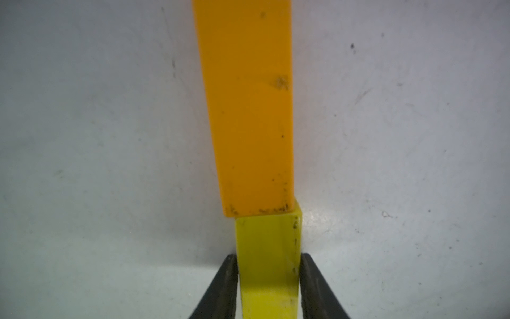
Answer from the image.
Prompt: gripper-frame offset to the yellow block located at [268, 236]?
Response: 0.1 in to the right, 1.2 in up, 0.4 in back

